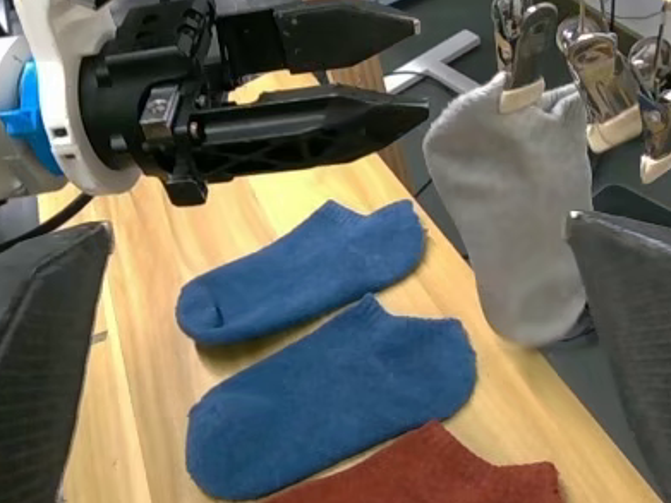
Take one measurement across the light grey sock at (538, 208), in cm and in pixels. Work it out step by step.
Real size: about 6.8 cm
Endpoints: (451, 215), (591, 205)
Apparent size = sqrt((591 - 451)^2 + (215 - 205)^2) = 140 px
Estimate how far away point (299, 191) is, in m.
0.539
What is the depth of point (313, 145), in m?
0.217
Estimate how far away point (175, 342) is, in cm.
46.6
